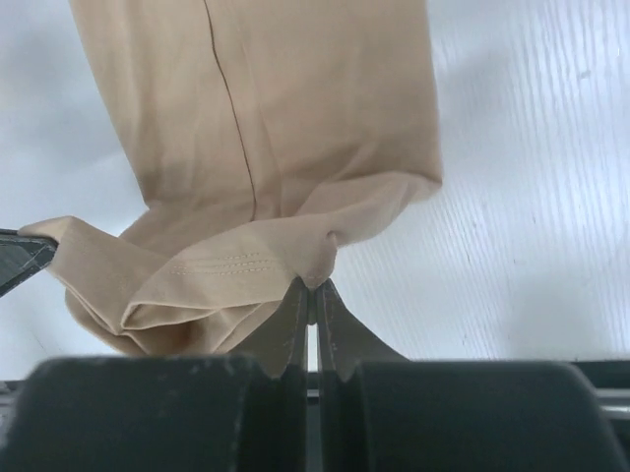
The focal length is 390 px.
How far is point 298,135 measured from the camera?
260mm

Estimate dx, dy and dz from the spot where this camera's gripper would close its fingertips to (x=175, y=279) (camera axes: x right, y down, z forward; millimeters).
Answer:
(-62, 0, 23)

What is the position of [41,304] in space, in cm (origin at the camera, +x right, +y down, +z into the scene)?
(-34.8, 8.0, 48.3)

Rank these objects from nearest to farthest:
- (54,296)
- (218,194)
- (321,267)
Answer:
(321,267) < (218,194) < (54,296)

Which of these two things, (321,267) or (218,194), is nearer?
(321,267)

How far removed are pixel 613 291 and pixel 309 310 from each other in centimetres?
21.2

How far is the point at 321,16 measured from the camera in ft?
0.729

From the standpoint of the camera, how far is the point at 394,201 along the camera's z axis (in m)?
0.221

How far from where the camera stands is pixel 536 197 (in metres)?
0.222

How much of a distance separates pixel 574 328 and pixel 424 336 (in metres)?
0.096

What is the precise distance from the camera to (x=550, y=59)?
0.636ft

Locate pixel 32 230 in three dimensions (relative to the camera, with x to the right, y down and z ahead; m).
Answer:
(-0.164, -0.006, 0.220)

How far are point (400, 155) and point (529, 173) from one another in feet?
0.243

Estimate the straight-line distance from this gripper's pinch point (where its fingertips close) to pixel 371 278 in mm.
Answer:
143

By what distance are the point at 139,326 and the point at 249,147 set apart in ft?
0.480

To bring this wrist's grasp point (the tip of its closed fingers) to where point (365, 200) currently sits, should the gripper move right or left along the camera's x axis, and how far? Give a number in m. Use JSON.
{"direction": "right", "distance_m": 0.031}

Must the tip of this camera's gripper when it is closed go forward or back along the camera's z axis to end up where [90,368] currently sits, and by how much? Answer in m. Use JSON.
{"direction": "back", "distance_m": 0.116}

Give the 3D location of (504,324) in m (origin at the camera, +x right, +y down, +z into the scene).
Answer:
(0.129, 0.057, 0.261)

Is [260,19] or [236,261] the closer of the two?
[236,261]

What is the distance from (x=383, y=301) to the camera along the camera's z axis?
290 millimetres

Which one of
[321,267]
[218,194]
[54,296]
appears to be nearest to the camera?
[321,267]

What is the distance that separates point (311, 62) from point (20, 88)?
288mm

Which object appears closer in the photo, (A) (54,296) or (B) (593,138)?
(B) (593,138)

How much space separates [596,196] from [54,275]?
11.77 inches

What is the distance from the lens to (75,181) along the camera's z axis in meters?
0.366

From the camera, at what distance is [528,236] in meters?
0.232

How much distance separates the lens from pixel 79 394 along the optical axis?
0.032 metres
